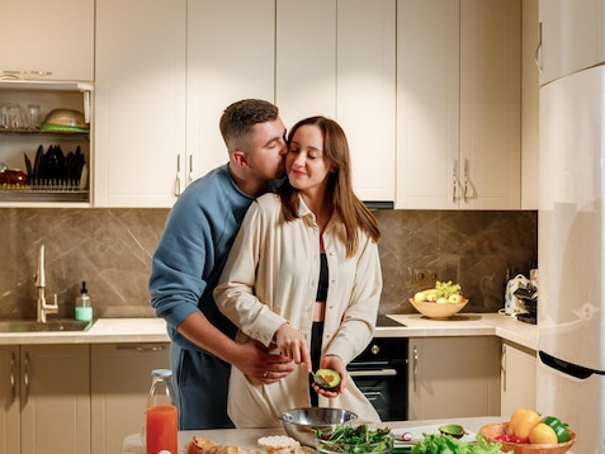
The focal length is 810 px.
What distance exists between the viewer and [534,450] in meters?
1.87

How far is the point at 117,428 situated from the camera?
3633mm

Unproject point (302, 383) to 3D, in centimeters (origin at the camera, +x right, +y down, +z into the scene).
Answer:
(0, 45, 233)

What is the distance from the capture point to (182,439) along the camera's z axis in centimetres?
209

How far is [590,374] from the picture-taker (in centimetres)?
289

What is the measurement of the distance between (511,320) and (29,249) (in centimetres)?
250

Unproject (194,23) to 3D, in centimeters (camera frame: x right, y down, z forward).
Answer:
(-52, -97, 386)

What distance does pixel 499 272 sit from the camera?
14.8ft

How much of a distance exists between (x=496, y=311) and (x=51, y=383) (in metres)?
2.40

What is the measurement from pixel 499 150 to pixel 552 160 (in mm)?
959

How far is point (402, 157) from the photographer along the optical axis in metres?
4.05

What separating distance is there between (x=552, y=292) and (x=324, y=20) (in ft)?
5.73

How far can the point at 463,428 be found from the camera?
2.14 m

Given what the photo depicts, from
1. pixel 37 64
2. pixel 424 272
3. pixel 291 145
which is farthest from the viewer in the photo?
pixel 424 272

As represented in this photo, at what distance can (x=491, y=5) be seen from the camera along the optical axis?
4142mm

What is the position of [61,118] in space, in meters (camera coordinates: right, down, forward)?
(-1.15, -0.52, 3.85)

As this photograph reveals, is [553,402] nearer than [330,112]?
Yes

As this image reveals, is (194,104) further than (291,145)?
Yes

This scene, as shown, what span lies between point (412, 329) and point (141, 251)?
4.78 ft

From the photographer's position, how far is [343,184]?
236 cm

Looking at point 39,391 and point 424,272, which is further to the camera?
point 424,272

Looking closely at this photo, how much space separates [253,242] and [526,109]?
7.49ft

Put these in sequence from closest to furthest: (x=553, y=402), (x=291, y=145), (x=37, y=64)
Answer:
(x=291, y=145) → (x=553, y=402) → (x=37, y=64)
